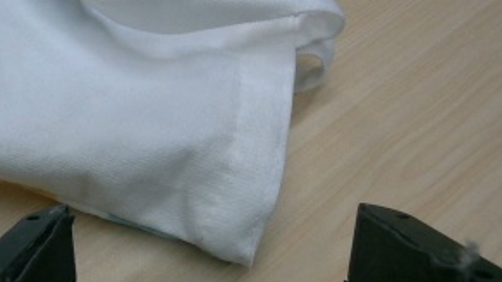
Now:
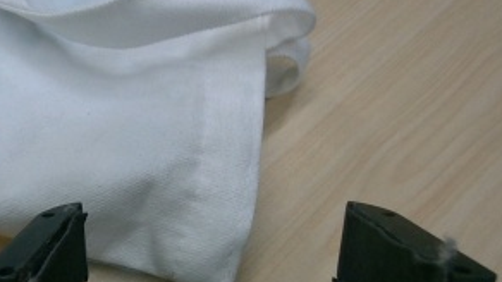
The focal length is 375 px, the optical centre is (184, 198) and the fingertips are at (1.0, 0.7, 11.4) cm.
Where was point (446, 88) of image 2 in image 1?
[453, 100]
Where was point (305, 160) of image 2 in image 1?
[322, 152]
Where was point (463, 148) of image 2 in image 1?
[466, 155]
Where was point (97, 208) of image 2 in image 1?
[140, 171]
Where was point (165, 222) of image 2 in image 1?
[200, 190]
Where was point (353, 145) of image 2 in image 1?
[367, 143]
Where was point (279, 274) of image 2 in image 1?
[294, 251]
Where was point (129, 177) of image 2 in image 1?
[172, 145]
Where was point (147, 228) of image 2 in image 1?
[182, 195]
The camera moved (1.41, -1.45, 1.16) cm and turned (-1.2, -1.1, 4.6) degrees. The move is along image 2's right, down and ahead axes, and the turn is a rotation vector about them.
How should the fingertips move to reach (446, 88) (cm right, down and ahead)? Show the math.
Same point in image 1: (453, 100)
Lens distortion: small
With the camera's turn undone = (453, 100) rotated by (1.2, 1.1, -4.6) degrees = (457, 68)
Disparity in y = 68 - 88 = -20 px
Pixels from centre = 68 - 198 = -130 px
Depth = (focal length × move down - pixels from centre × move ahead) / disparity = (375 × (-1.45) - (-130) × 1.16) / (-20) = (-543.75 - (-150.8)) / (-20) = -392.95 / (-20) = 19.6 cm
Right of the camera ≈ 13.9 cm
Down from the camera ≈ -5.8 cm
Offset = (right, down, depth) - fingertips = (13.9, -5.8, 19.6) - (1.0, 0.7, 11.4) = (12.9, -6.5, 8.2) cm
Between the fingers? no
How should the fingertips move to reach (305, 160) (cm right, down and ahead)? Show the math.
Same point in image 1: (322, 152)
Lens distortion: small
With the camera's turn undone = (322, 152) rotated by (1.2, 1.1, -4.6) degrees = (326, 132)
Disparity in y = 132 - 160 = -28 px
Pixels from centre = 132 - 198 = -66 px
Depth = (focal length × move down - pixels from centre × move ahead) / disparity = (375 × (-1.45) - (-66) × 1.16) / (-28) = (-543.75 - (-76.56)) / (-28) = -467.19 / (-28) = 16.7 cm
Right of the camera = (x - centre x) × depth / focal length = (305 - 184) × 16.7 / 375 = 5.4 cm
Down from the camera = (y - centre y) × depth / focal length = (160 - 198) × 16.7 / 375 = -1.7 cm
Offset = (right, down, depth) - fingertips = (5.4, -1.7, 16.7) - (1.0, 0.7, 11.4) = (4.4, -2.4, 5.3) cm
Between the fingers? no
